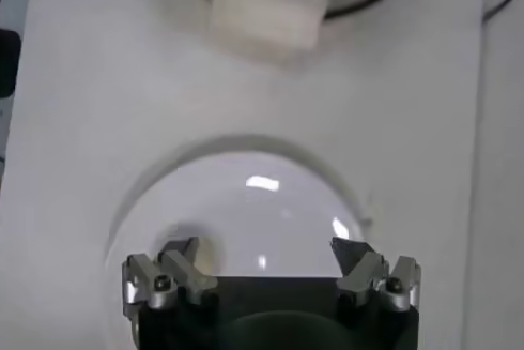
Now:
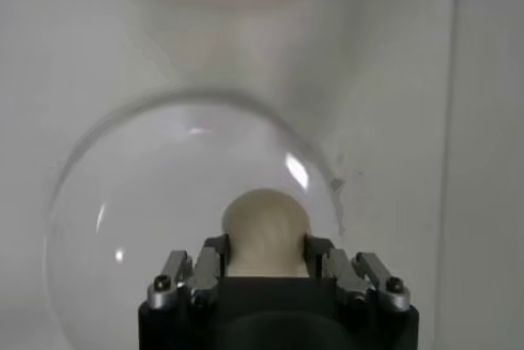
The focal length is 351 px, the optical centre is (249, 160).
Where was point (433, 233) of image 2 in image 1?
[465, 269]
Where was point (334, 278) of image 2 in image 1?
on the gripper
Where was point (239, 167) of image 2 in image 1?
[279, 209]
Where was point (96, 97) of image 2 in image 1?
[148, 146]
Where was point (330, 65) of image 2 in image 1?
[363, 109]
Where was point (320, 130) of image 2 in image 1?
[354, 171]
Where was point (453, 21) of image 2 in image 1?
[481, 63]
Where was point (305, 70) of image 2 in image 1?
[339, 114]
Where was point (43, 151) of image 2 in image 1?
[101, 196]
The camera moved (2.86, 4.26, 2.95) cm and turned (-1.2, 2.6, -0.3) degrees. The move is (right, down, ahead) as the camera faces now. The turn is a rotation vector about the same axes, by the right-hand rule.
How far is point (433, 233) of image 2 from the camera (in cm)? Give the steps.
Same point in image 1: (465, 269)
Lens distortion: small
With the camera's turn undone = (465, 269) rotated by (1.2, -2.6, 0.3) degrees = (442, 259)
Shift in y = 259 - 233 = 26 px
Pixels from centre = 259 - 160 = 99 px
Depth = (focal length × move down - pixels from centre × move ahead) / shift = (351 × 4.26 - 99 × 2.95) / 26 = (1495.26 - 292.05) / 26 = 1203.21 / 26 = 46.3 cm
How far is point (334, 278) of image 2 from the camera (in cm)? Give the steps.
Same point in image 1: it moves with the camera, so can't triangulate
Depth ≈ 16.4 cm
